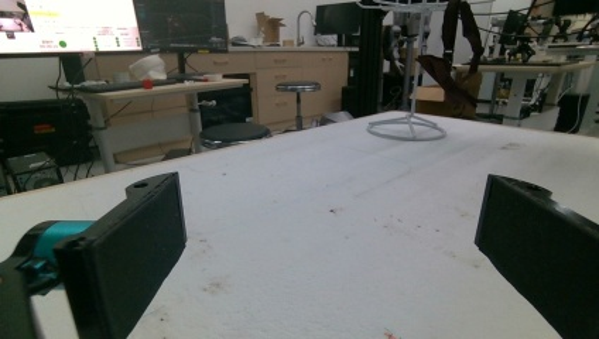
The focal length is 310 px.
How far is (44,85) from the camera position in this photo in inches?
91.29

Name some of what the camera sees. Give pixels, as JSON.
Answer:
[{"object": "bow tie", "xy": [448, 79]}]

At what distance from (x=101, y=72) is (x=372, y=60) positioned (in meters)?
1.815

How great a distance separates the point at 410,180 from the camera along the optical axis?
13.73 inches

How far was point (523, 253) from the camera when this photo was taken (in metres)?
0.075

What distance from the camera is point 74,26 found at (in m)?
1.352

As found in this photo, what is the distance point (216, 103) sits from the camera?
2.703 meters

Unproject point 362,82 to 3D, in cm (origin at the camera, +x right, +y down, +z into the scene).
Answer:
(48.3, -67.1, 236.6)

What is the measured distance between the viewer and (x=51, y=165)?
4.427 ft

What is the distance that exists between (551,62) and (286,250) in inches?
82.63

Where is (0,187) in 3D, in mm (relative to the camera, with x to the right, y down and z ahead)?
(-1096, 65, 1118)

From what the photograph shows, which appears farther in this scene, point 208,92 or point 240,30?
point 240,30

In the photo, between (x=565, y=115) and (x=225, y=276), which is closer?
(x=225, y=276)

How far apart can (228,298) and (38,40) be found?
1.630 metres

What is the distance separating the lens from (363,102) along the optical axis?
2.385 m

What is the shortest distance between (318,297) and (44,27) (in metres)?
1.675

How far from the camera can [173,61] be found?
1988 mm

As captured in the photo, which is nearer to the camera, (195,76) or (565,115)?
(195,76)
